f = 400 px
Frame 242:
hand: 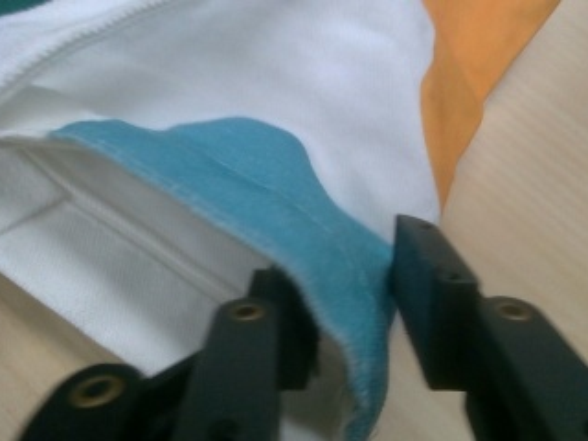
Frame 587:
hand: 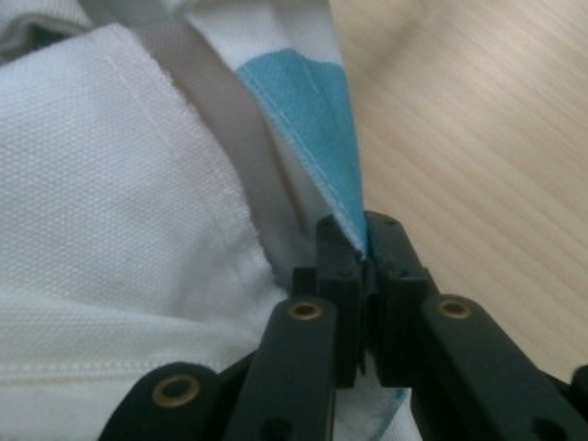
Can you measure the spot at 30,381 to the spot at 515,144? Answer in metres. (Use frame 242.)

0.217 metres

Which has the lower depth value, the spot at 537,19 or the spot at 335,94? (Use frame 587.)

the spot at 335,94

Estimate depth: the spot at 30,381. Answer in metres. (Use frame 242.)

0.110 metres

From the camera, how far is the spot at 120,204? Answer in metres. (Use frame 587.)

0.086 metres

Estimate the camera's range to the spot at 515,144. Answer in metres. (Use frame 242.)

0.195 metres

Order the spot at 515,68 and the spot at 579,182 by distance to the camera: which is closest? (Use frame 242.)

the spot at 579,182

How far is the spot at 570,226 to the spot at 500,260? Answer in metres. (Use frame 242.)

0.048 metres

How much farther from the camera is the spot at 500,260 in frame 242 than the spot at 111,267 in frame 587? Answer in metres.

0.074 metres

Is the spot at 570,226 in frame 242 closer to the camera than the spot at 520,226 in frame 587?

no

